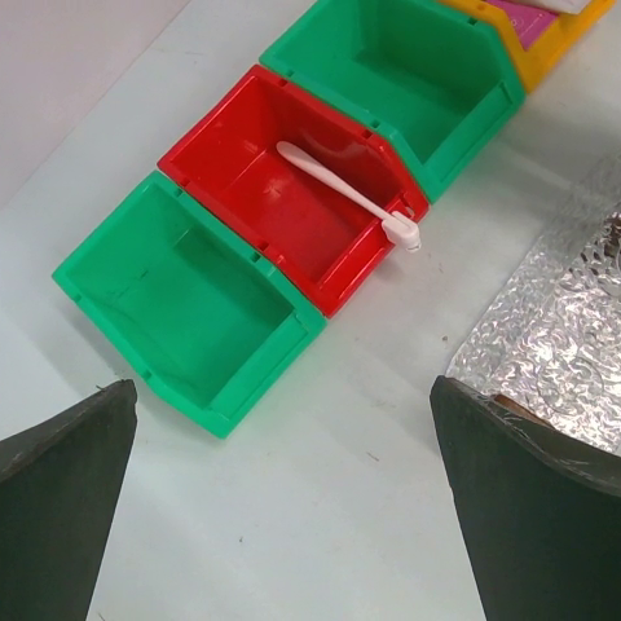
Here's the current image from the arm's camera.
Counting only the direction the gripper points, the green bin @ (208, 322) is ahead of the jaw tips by 19 cm.
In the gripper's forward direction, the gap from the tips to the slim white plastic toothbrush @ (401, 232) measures 19 cm.
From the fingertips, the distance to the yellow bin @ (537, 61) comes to 38 cm.
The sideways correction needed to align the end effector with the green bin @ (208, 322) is 7 cm left.
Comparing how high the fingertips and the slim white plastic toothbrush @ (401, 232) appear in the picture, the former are lower.
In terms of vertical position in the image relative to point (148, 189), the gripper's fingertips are further down.
